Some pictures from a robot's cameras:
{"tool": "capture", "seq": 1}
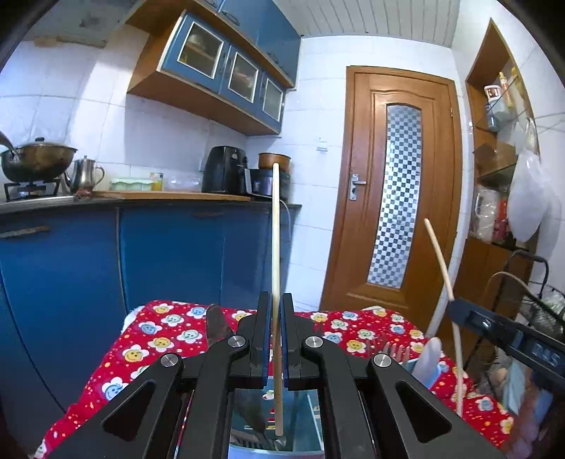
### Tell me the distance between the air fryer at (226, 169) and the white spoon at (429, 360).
46.1 in

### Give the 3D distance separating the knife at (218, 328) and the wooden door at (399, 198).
57.7 in

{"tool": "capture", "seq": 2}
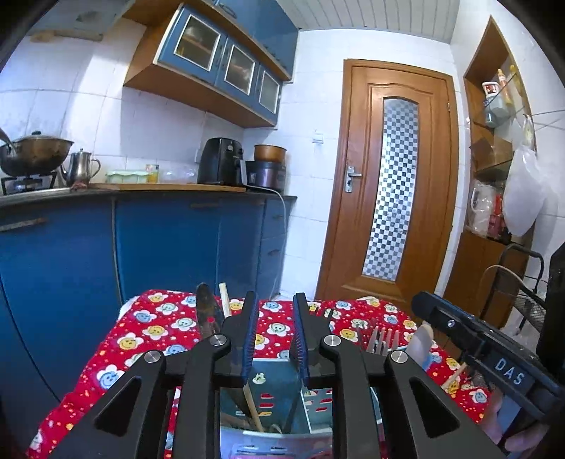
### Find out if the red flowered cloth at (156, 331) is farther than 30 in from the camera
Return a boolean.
false

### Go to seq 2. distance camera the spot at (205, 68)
30.4 in

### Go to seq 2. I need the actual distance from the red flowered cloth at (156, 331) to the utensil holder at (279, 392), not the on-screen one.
9.2 in

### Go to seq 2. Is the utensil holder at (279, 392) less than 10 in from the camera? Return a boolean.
true

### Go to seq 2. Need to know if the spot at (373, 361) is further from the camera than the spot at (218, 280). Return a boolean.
false

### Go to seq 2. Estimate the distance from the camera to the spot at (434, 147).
42.7 in

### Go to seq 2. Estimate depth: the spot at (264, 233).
51.5 in

